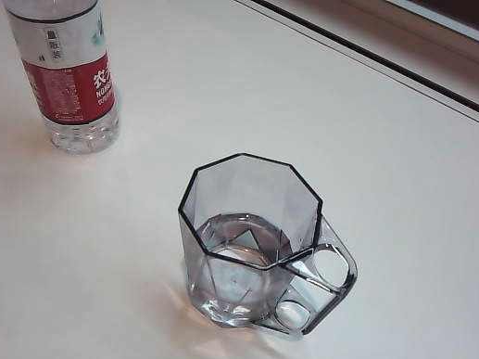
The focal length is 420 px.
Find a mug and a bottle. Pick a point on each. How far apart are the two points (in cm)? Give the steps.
Mug: at (255, 227), depth ≈ 29.9 cm
Bottle: at (57, 32), depth ≈ 28.2 cm
Gap across the image ≈ 18.6 cm
Depth gap = 29.9 - 28.2 = 1.7 cm
Total distance = √(gap across the image² + depth gap²) = √(18.6² + 1.7²) = 18.7 cm
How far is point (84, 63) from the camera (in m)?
0.31
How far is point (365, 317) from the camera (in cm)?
30.7
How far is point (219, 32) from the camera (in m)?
0.51
